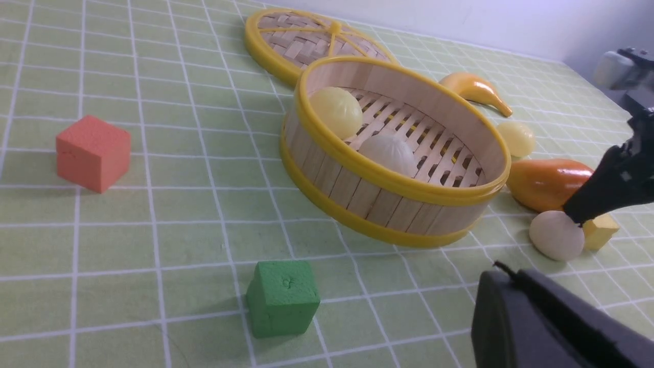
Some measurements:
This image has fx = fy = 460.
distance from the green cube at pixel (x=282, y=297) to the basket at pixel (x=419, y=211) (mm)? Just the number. 149
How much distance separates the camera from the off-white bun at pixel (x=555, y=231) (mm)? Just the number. 446
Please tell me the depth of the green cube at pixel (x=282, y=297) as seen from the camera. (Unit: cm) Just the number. 27.4
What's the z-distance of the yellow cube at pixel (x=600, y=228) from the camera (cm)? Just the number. 47.4
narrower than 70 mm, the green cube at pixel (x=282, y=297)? Yes
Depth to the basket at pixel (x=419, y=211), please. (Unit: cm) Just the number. 37.4
